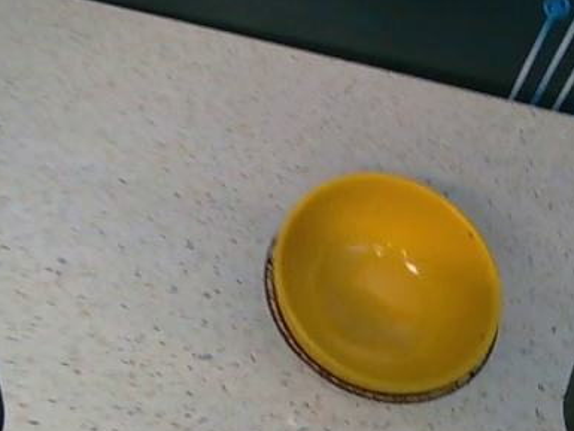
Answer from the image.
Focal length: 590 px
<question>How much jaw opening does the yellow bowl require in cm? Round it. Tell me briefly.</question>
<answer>Roughly 11 cm.</answer>
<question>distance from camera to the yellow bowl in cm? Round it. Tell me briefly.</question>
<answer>Roughly 31 cm from the viewpoint.</answer>
